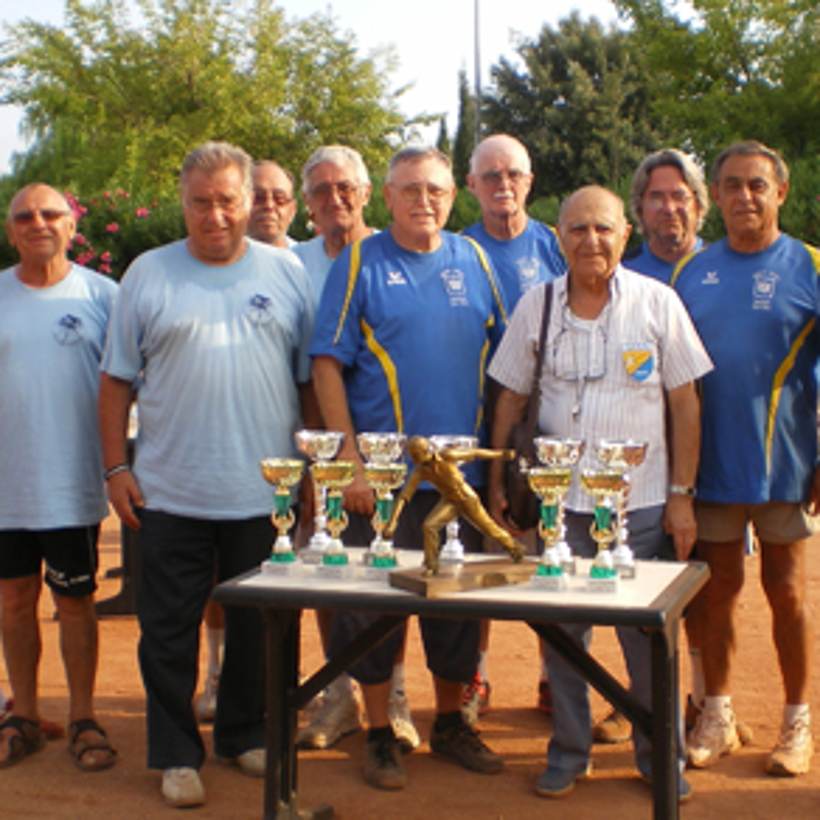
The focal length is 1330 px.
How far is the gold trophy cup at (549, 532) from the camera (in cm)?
381.4
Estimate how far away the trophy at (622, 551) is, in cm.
384.2
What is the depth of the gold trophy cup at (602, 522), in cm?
380.3
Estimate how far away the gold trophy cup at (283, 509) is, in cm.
410.2
